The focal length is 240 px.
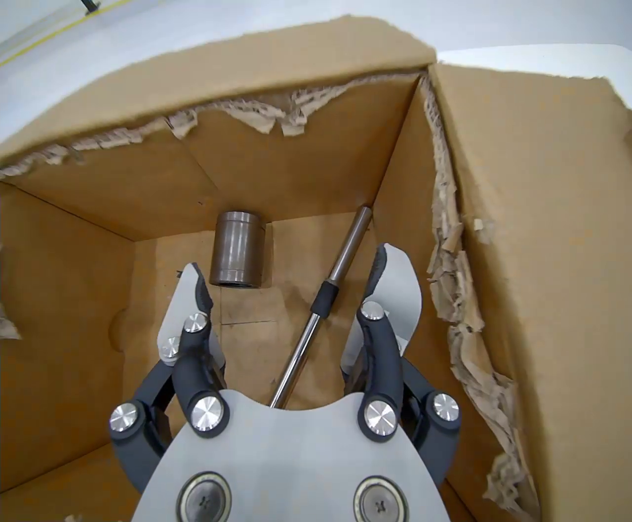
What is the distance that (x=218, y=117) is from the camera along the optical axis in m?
0.140

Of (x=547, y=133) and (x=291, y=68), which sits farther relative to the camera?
(x=291, y=68)

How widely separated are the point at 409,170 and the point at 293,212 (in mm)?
137

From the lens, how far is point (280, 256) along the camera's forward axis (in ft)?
0.876

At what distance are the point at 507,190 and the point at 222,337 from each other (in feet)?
0.847

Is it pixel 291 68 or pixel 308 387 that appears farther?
pixel 308 387

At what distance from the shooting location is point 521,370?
0.077 metres

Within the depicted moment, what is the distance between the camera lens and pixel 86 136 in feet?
0.472

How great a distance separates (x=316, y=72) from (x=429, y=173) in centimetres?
8.2

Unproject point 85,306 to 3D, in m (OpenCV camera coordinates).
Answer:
(-0.205, 0.050, 0.219)

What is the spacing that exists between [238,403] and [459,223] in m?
0.107

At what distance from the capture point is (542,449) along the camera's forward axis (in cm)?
6.8

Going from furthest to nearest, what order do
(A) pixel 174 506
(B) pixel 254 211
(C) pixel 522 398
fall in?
(B) pixel 254 211 > (C) pixel 522 398 > (A) pixel 174 506

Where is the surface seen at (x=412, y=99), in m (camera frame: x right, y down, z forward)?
(0.066, -0.092, 0.136)

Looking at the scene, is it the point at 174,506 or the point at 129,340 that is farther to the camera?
the point at 129,340

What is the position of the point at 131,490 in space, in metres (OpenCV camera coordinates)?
(-0.119, 0.166, 0.153)

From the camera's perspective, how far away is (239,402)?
6.2cm

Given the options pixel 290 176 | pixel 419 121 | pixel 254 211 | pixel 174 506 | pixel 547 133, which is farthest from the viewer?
pixel 254 211

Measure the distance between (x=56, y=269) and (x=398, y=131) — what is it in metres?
0.297

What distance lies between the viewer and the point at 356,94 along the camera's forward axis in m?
0.133

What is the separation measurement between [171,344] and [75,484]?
0.191 metres

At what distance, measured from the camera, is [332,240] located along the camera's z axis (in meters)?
0.264

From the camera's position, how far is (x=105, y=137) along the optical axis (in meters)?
0.145
